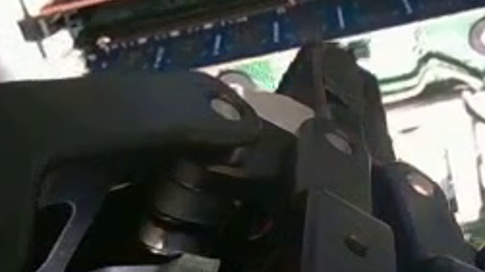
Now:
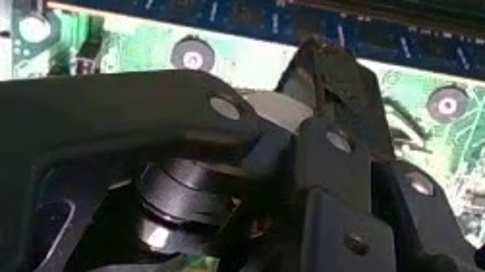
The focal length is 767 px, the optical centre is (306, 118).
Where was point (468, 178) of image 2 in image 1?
out of view
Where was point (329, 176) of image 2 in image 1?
on the gripper
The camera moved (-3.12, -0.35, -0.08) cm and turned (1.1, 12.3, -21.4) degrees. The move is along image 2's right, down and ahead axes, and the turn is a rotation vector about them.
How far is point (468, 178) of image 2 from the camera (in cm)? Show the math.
Match in image 1: out of view, so can't triangulate
Depth by eye ≈ 23.8 cm
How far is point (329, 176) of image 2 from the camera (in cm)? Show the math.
Match in image 1: it moves with the camera, so can't triangulate
Depth by eye ≈ 10.7 cm
